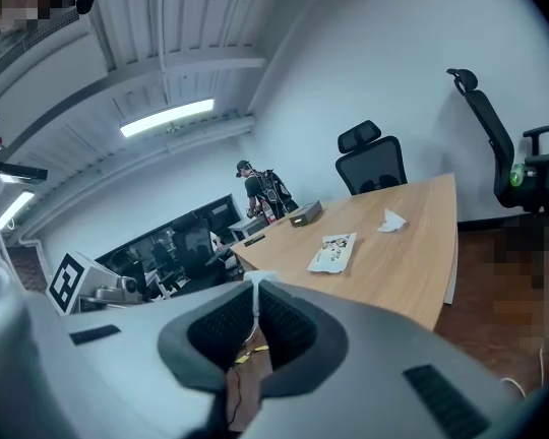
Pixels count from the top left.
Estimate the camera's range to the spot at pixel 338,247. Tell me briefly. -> Around 42.8 cm.
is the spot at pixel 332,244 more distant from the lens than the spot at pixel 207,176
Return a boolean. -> False
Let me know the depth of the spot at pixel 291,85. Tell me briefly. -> I'd say 162.5 cm.
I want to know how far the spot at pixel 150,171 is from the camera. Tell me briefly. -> Somewhere near 236.9 cm.
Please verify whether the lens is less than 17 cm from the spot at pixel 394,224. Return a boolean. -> False
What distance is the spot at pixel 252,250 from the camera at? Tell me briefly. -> It's 87.9 cm away.
